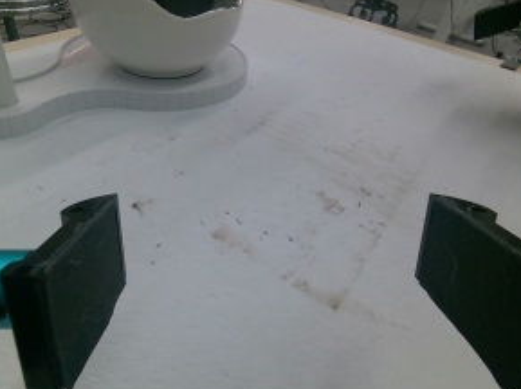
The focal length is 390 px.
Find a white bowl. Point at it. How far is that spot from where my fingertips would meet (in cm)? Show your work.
Where the fingertips would meet: at (269, 238), depth: about 11.4 cm
White bowl: at (161, 44), depth: about 28.4 cm
Ahead = object depth - fingertip depth = 28.4 - 11.4 = 17.0 cm
Right of the fingertips: about -6.4 cm
Down from the fingertips: about -13.0 cm
Straight-line distance = sqrt(ahead^2 + right^2 + down^2) = sqrt(17.0^2 + (-6.4)^2 + (-13.0)^2) = 22.3 cm
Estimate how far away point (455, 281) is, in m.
0.09
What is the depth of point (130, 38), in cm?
28.0
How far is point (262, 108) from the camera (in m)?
0.33
